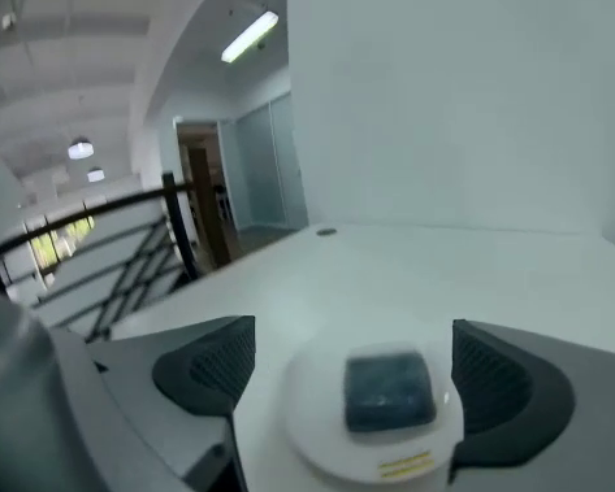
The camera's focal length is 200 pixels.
By what amount is pixel x=280, y=235 deeper than the white table at x=493, y=271? Answer in centimeters. Digits only. Write skip for anything that's not in the picture.
Answer:
350.4
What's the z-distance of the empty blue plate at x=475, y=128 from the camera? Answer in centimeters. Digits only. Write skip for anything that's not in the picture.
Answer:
skip
